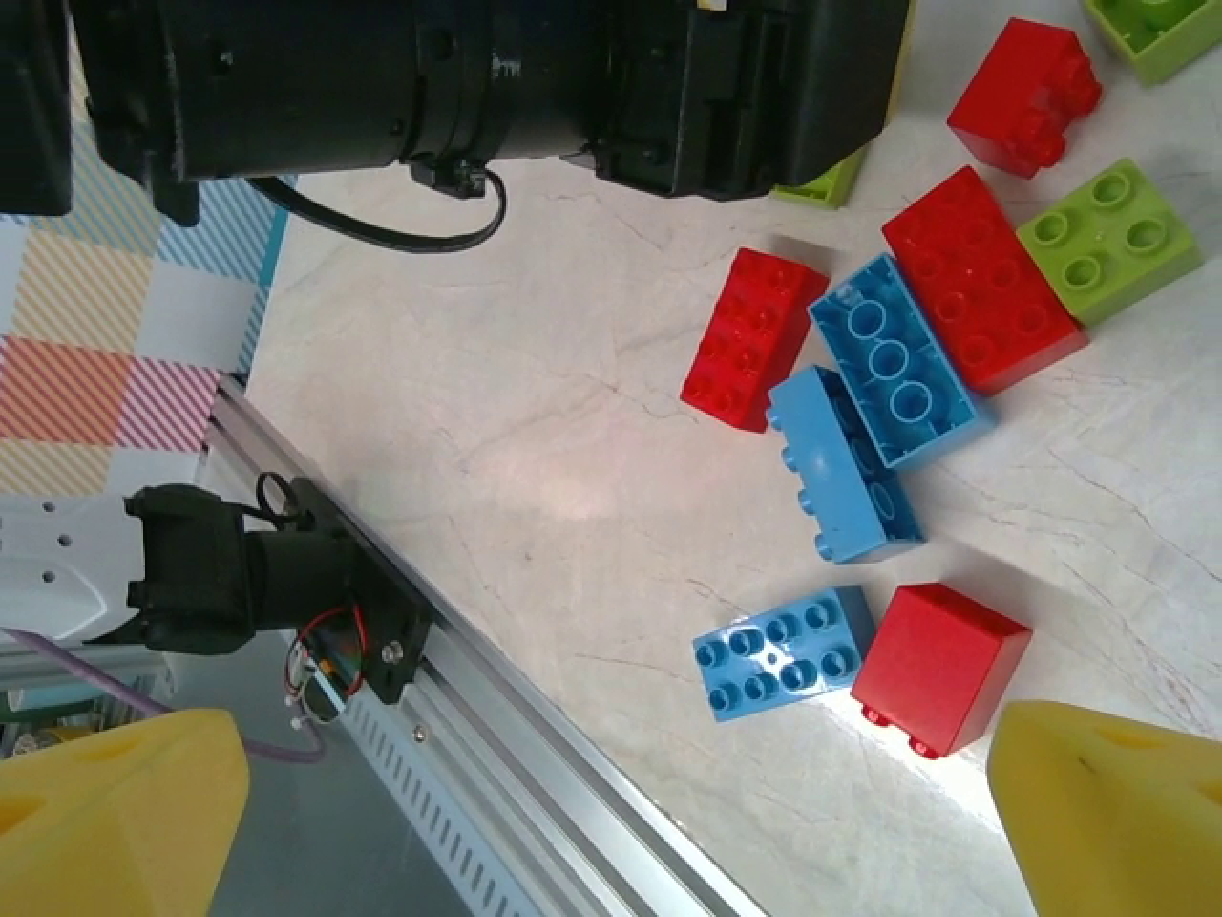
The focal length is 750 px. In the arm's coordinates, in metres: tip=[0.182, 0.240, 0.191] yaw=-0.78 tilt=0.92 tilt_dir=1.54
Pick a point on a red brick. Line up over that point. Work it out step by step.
Red brick: at (940, 669)
Spot straight below the gripper: (985, 653)
Gap right in the picture: about -0.012 m
Gap up in the picture: about -0.005 m
Picture right, in the arm's axes = (cos(yaw), sin(yaw)) = (cos(-0.78), sin(-0.78)) = (0.711, -0.703)
Picture up, in the arm's axes = (-sin(yaw), cos(yaw)) = (0.703, 0.711)
Move = gap right * picture right + gap up * picture up = -0.012 * (0.711, -0.703) + (-0.005) * (0.703, 0.711) = (-0.012, 0.005) m
New position = tip + move = (0.182, 0.240) + (-0.012, 0.005) = (0.170, 0.245) m
Length of the move = sqrt((-0.012)^2 + 0.005^2) = 0.013 m
Lined up to begin with (within 0.02 m)? 0.013 < 0.02, so yes
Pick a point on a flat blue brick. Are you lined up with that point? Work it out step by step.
Flat blue brick: at (783, 656)
Spot straight below the gripper: (985, 653)
Gap right in the picture: about -0.069 m
Gap up in the picture: about -0.005 m
Picture right, in the arm's axes = (cos(yaw), sin(yaw)) = (cos(-0.78), sin(-0.78)) = (0.711, -0.703)
Picture up, in the arm's axes = (-sin(yaw), cos(yaw)) = (0.703, 0.711)
Move = gap right * picture right + gap up * picture up = -0.069 * (0.711, -0.703) + (-0.005) * (0.703, 0.711) = (-0.053, 0.045) m
New position = tip + move = (0.182, 0.240) + (-0.053, 0.045) = (0.129, 0.285) m
Length of the move = sqrt((-0.053)^2 + 0.045^2) = 0.070 m
Lined up (within 0.02 m)? 0.070 >= 0.02, so no
